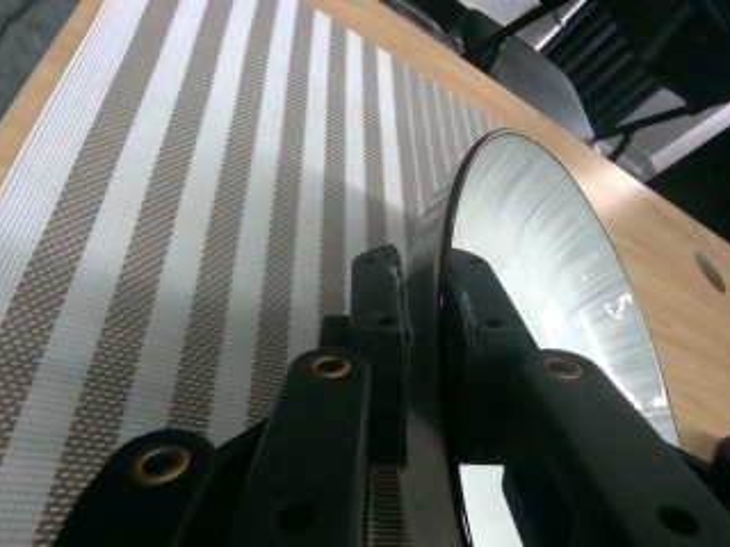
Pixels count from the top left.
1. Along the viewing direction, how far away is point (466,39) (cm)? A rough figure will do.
104 cm
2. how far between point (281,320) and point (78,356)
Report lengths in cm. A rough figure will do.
6 cm
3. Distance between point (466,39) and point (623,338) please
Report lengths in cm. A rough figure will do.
97 cm
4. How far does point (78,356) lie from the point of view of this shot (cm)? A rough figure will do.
13 cm
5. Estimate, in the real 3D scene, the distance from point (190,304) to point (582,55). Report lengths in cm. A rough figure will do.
238 cm
